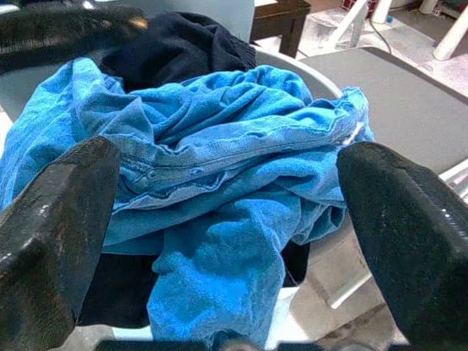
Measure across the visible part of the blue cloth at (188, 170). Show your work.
Physical size: about 23.1 cm
Opposite edges: (47, 79), (301, 243)
Size in the image = sqrt((301 - 47)^2 + (243 - 79)^2) = 302 px
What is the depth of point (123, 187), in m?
0.187
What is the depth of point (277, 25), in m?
0.911
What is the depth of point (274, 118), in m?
0.207
